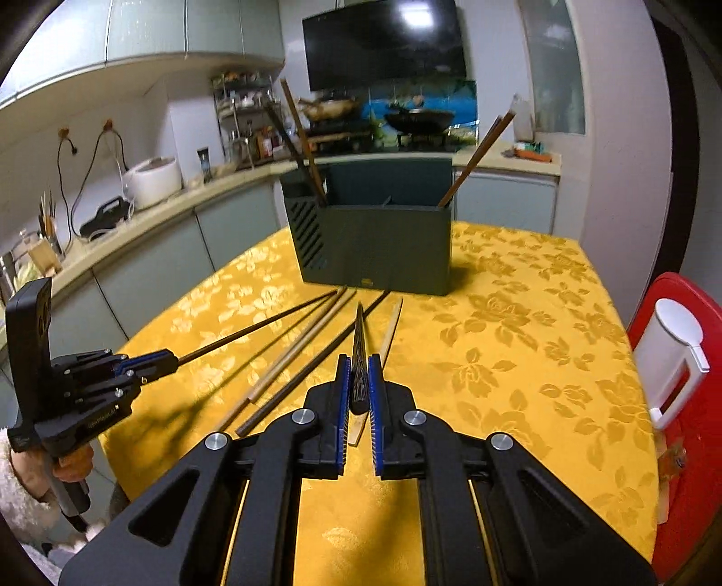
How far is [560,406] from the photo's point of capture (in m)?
0.180

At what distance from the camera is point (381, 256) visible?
33.5 centimetres

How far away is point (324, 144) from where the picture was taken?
116.0cm

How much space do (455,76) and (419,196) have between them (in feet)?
3.874

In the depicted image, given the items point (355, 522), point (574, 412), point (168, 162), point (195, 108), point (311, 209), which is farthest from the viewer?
point (195, 108)

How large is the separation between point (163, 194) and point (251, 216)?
0.429 m

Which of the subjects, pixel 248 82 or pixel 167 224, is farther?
pixel 248 82

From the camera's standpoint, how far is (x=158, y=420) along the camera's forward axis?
0.205m

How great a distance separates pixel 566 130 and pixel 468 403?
0.959 meters

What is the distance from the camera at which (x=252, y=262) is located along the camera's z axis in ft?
1.626

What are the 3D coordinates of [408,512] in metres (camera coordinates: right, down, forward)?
(0.031, 0.142, 0.137)

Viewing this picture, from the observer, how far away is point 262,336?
12.17 inches

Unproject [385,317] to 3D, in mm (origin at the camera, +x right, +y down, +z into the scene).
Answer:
(28, 28, 318)

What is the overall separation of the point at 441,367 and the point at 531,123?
1345 millimetres

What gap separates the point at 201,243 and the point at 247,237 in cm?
25.1

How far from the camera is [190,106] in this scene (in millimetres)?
967

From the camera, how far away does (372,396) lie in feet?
0.287

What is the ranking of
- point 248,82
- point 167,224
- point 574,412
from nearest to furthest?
point 574,412
point 167,224
point 248,82

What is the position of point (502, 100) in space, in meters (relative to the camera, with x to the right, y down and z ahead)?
(0.721, -0.982, 1.030)

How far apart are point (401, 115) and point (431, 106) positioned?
1.434 feet

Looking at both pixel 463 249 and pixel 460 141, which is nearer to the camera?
pixel 463 249

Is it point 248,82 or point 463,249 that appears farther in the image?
point 248,82

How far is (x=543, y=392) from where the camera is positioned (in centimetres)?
19.7
